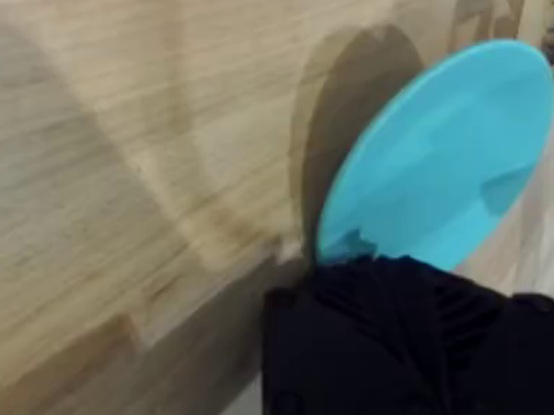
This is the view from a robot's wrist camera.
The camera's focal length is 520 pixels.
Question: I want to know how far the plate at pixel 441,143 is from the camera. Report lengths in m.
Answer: It's roughly 0.195 m from the lens.

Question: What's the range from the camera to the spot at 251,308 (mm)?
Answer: Estimated at 166 mm.

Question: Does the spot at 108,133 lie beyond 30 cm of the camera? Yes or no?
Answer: no

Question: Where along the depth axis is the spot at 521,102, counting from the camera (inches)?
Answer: I'd estimate 7.8 in.

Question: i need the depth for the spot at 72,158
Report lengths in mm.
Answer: Approximately 106 mm.

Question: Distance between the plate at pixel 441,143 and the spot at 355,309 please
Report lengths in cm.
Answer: Around 7.5 cm, point to point.

